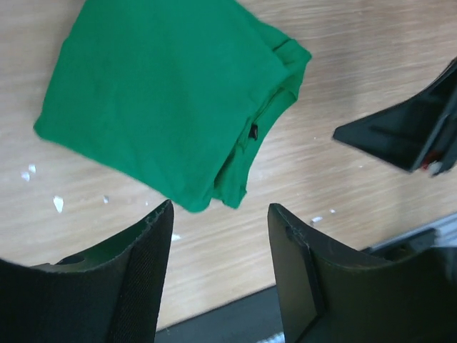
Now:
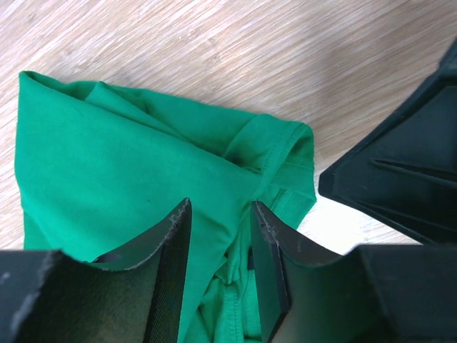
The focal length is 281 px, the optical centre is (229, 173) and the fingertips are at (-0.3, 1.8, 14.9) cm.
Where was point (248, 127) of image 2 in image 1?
[285, 45]
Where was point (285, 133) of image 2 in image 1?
[304, 56]
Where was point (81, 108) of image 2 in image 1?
out of view
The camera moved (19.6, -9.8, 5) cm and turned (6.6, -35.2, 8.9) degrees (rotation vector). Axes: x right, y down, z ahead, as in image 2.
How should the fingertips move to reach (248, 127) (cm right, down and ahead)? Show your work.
Same point in image 1: (285, 45)
Lens distortion: small
With the camera's turn undone = (285, 45) rotated by (-6.6, 35.2, -8.9) degrees = (482, 19)
Parallax in x = 482 - 248 = 234 px
Pixels from centre = 482 - 229 = 253 px
Depth = (focal length * move right - pixels from centre * move ahead) / parallax = (281 * 19.6 - 253 * 5) / 234 = (5507.6 - 1265) / 234 = 4242.6 / 234 = 18.1 cm
Right of the camera = (x - centre x) * depth / focal length = (248 - 229) * 18.1 / 281 = 1.2 cm
Down from the camera = (y - centre y) * depth / focal length = (127 - 173) * 18.1 / 281 = -3.0 cm
Offset = (right, down, depth) - fingertips = (1.2, -3.0, 18.1) - (-0.3, 1.8, 14.9) = (1.5, -4.8, 3.2) cm
Between the fingers? no
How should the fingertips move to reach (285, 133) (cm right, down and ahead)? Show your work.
Same point in image 1: (304, 56)
Lens distortion: small
With the camera's turn undone = (304, 56) rotated by (-6.6, 35.2, -8.9) degrees = (520, 20)
Parallax in x = 520 - 285 = 235 px
Pixels from centre = 520 - 229 = 291 px
Depth = (focal length * move right - pixels from centre * move ahead) / parallax = (281 * 19.6 - 291 * 5) / 235 = (5507.6 - 1455) / 235 = 4052.6 / 235 = 17.2 cm
Right of the camera = (x - centre x) * depth / focal length = (285 - 229) * 17.2 / 281 = 3.4 cm
Down from the camera = (y - centre y) * depth / focal length = (133 - 173) * 17.2 / 281 = -2.4 cm
Offset = (right, down, depth) - fingertips = (3.4, -2.4, 17.2) - (-0.3, 1.8, 14.9) = (3.7, -4.2, 2.3) cm
Between the fingers? no
